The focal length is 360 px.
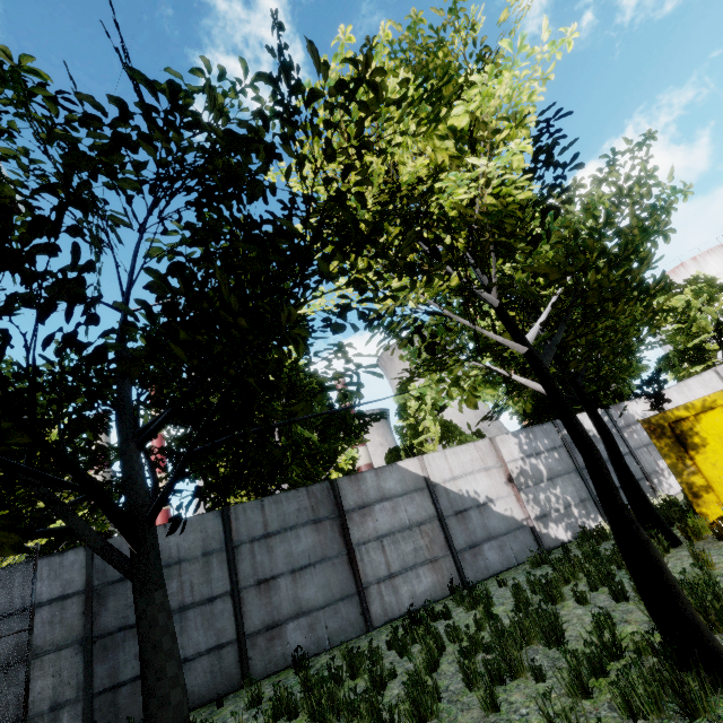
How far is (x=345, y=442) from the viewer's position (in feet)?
44.9

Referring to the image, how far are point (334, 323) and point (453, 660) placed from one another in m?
5.89

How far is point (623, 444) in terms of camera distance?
550 inches

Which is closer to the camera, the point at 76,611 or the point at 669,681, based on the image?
the point at 669,681

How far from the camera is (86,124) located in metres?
2.95

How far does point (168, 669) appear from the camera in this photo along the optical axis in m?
2.96

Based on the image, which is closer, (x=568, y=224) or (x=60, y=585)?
(x=568, y=224)

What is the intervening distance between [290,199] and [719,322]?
20.7m

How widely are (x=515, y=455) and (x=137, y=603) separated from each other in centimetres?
1183

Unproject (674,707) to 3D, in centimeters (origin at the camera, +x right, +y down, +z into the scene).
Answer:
(288, 318, 332)

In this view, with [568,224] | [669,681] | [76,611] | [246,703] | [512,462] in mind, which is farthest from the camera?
[512,462]

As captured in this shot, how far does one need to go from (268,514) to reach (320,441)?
517 cm

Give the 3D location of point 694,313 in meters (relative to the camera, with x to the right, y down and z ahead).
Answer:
(14.73, -2.12, 16.00)

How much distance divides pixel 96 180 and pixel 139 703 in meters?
9.62

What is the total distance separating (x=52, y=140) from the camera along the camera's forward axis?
316cm

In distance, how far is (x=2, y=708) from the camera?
20.4 feet

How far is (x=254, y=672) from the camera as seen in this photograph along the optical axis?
26.1 feet

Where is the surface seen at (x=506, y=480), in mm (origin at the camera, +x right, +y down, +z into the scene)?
(4772, 3918, 11883)

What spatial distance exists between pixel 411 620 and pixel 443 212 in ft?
28.3

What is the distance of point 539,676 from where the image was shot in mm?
4434

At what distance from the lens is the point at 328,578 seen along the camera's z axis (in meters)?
9.13

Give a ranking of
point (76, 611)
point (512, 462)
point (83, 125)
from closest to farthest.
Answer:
point (83, 125), point (76, 611), point (512, 462)

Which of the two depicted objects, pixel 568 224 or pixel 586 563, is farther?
pixel 586 563
